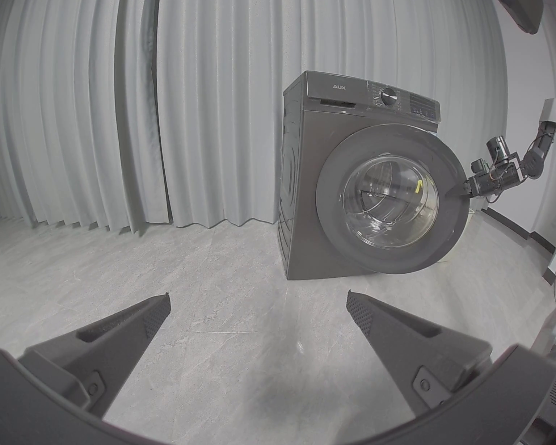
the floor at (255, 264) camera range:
96.3 centimeters
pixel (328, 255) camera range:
80.6 centimeters
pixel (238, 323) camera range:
66.1 centimeters
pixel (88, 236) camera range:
93.9 centimeters
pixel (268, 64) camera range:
79.7 centimeters
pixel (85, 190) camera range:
80.8 centimeters
